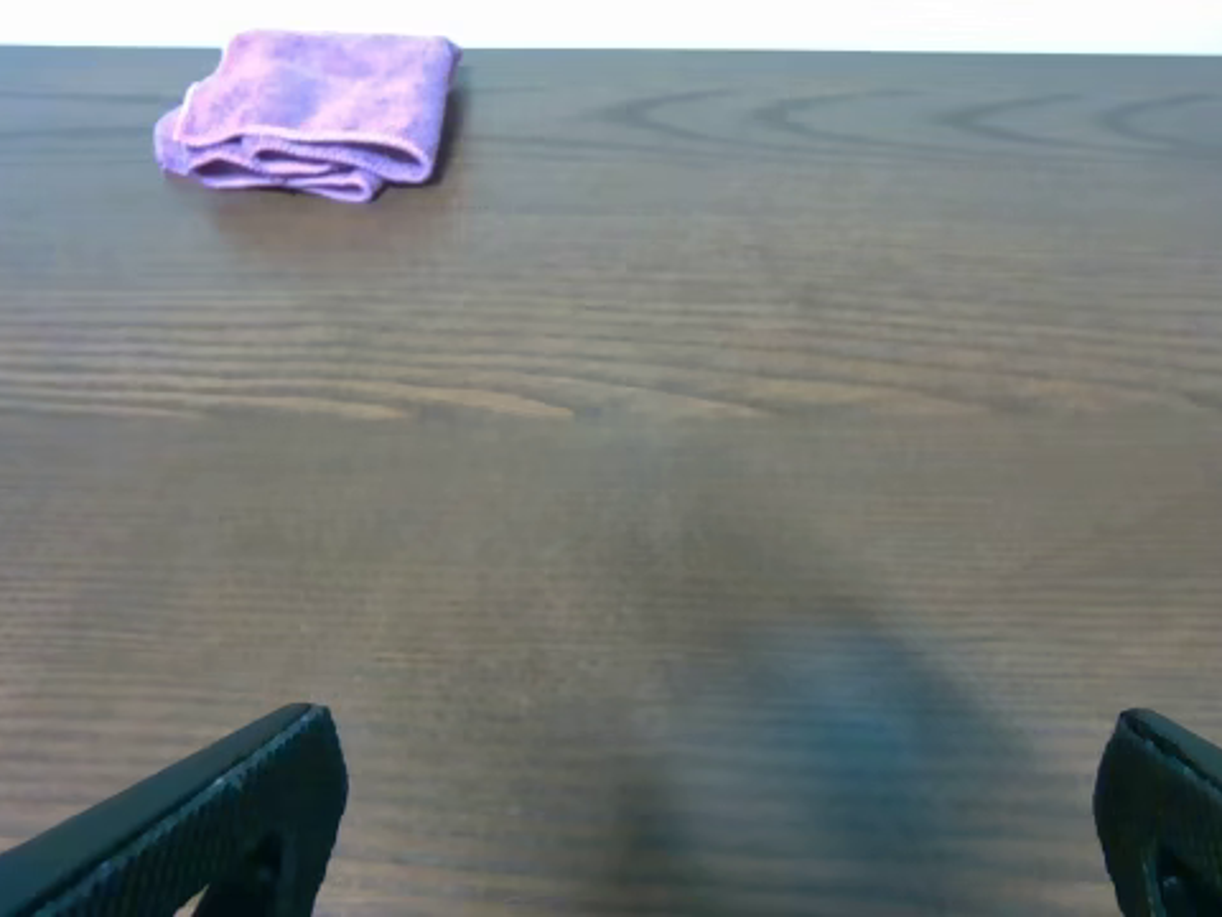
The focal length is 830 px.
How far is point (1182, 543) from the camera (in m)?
0.276
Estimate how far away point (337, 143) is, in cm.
39.5
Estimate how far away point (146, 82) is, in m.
0.506
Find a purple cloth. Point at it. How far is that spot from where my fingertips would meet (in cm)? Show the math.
Where the fingertips would meet: at (707, 753), depth ≈ 9.5 cm
Purple cloth: at (309, 118), depth ≈ 40.2 cm
Forward = object depth - fingertip depth = 40.2 - 9.5 = 30.7 cm
Right of the fingertips ≈ -19.8 cm
Down from the fingertips ≈ -20.1 cm
Total distance = sqrt(forward^2 + right^2 + down^2) = sqrt(30.7^2 + (-19.8)^2 + (-20.1)^2) = 41.7 cm
